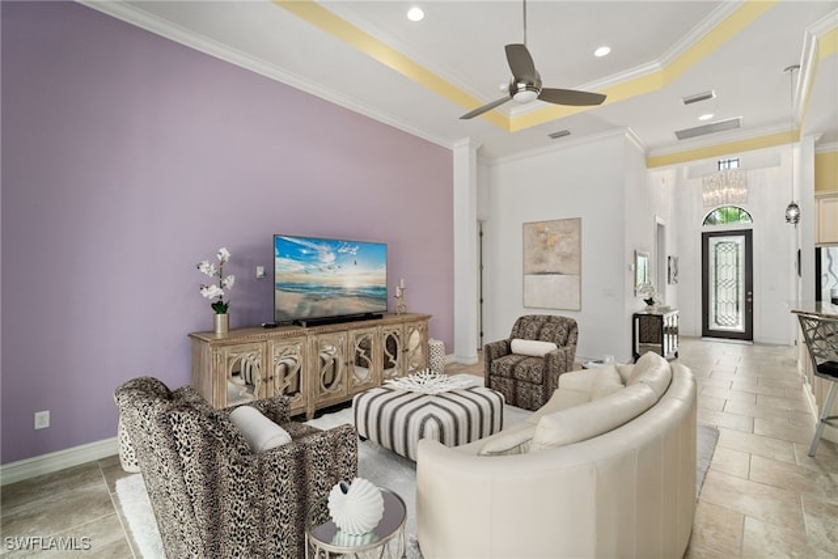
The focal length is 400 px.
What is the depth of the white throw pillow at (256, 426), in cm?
183.0
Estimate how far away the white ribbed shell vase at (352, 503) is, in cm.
137.1
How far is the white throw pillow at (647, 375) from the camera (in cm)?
209.0
